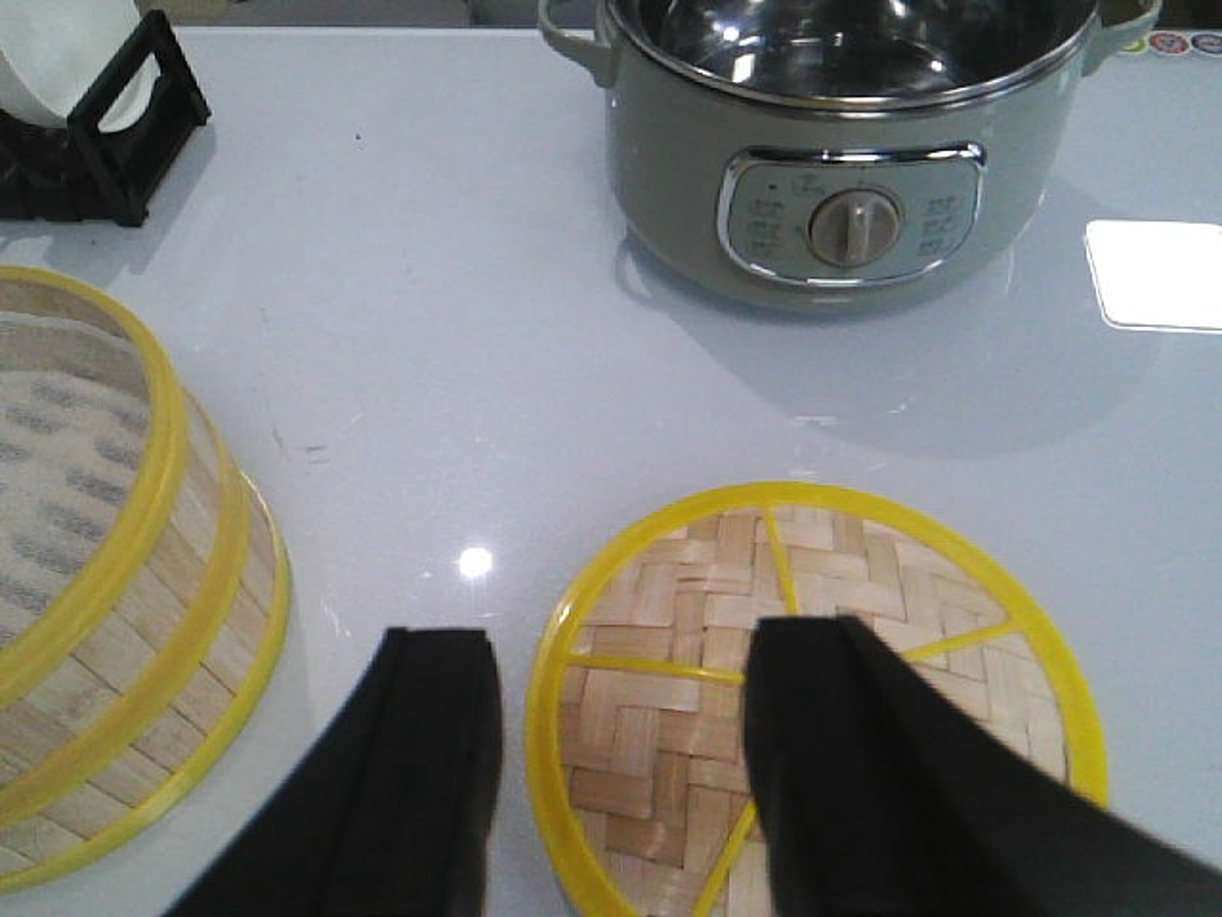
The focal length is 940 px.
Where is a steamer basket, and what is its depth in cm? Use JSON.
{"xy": [142, 553], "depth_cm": 31.5}
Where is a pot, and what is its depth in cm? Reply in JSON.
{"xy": [816, 153], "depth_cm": 41.8}
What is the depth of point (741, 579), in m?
0.393
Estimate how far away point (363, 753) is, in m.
0.088
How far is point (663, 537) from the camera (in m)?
0.418
